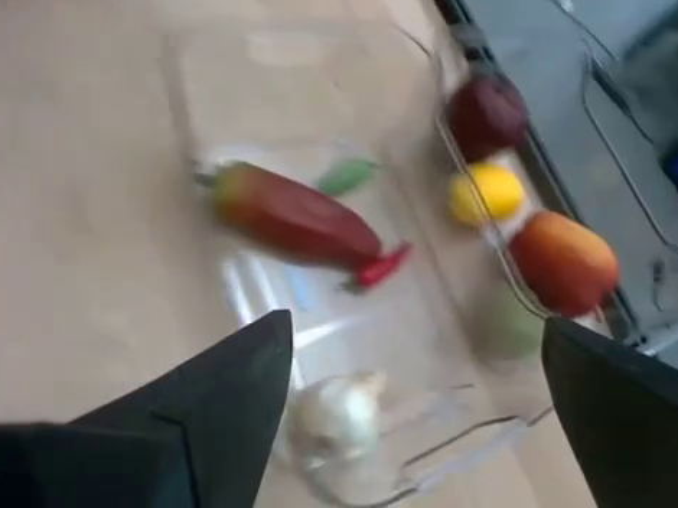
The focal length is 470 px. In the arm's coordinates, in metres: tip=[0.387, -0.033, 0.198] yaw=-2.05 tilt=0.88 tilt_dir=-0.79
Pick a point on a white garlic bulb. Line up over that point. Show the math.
White garlic bulb: at (336, 407)
Where the gripper would land: (275, 424)
Error right in the image ≈ 0.028 m
Error up in the image ≈ 0.007 m
Image right, in the arm's axes = (cos(yaw), sin(yaw)) = (cos(-2.05), sin(-2.05)) = (-0.461, -0.887)
Image up, in the arm's axes = (-sin(yaw), cos(yaw)) = (0.887, -0.461)
Move = error right * image right + error up * image up = 0.028 * (-0.461, -0.887) + 0.007 * (0.887, -0.461) = (-0.007, -0.028) m
Goal = tip + move = (0.387, -0.033) + (-0.007, -0.028) = (0.380, -0.061) m
Distance to move = sqrt((-0.007)^2 + (-0.028)^2) = 0.029 m
Already lined up (within 0.02 m)? 0.029 >= 0.02, so no
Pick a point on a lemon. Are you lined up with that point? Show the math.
Lemon: at (499, 185)
Where the gripper would land: (275, 424)
Error right in the image ≈ 0.153 m
Error up in the image ≈ 0.184 m
Image right, in the arm's axes = (cos(yaw), sin(yaw)) = (cos(-2.05), sin(-2.05)) = (-0.461, -0.887)
Image up, in the arm's axes = (-sin(yaw), cos(yaw)) = (0.887, -0.461)
Move = error right * image right + error up * image up = 0.153 * (-0.461, -0.887) + 0.184 * (0.887, -0.461) = (0.093, -0.221) m
Goal = tip + move = (0.387, -0.033) + (0.093, -0.221) = (0.480, -0.254) m
Distance to move = sqrt(0.093^2 + (-0.221)^2) = 0.240 m
Lined up (within 0.02 m)? 0.240 >= 0.02, so no
